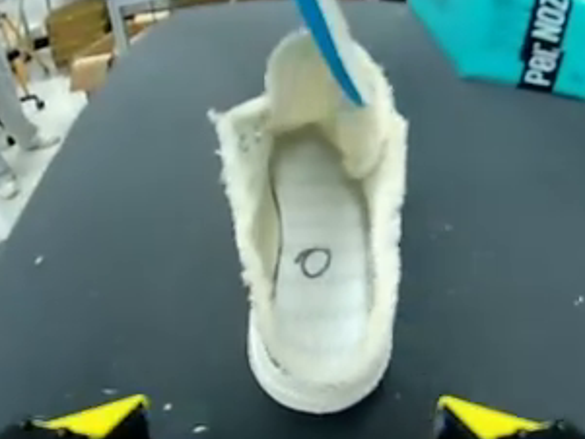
Operator: I want the one farther from the camera, the surface at [113, 14] or the surface at [129, 239].
A. the surface at [129, 239]
B. the surface at [113, 14]
Robot: B
Operator: How far is the surface at [100, 257] from me, looking through this camera?
A. 28 cm
B. 45 cm
C. 17 cm
Robot: A
Operator: How much distance separates the camera from the surface at [440, 348]?
A. 36 cm
B. 22 cm
C. 13 cm
Robot: B
Operator: Taking 30 cm as the threshold, is the surface at [517, 30] beyond it from the camera?
A. Yes
B. No
Robot: A
